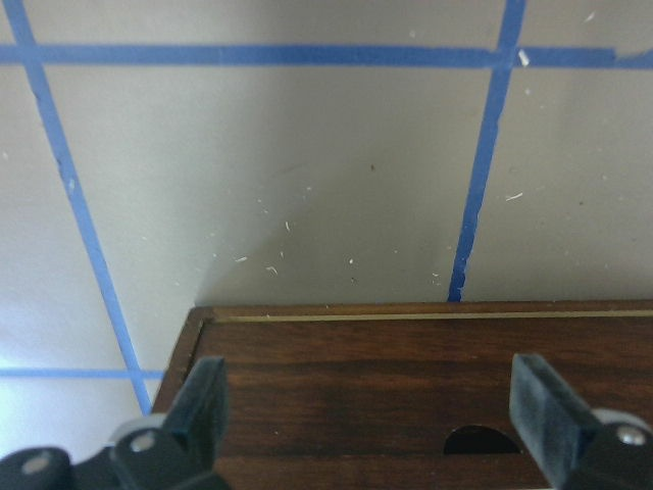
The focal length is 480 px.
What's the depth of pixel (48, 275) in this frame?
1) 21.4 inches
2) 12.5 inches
2)
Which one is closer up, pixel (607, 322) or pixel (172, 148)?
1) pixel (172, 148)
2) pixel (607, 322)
1)
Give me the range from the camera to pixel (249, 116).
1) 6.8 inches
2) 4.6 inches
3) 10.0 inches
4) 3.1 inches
3)
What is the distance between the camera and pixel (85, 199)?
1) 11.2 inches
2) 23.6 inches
1)
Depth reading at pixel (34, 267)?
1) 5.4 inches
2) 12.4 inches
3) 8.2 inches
2)
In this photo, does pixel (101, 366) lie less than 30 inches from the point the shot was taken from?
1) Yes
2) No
1)
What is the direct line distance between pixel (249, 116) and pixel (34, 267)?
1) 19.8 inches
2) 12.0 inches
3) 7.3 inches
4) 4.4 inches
3)
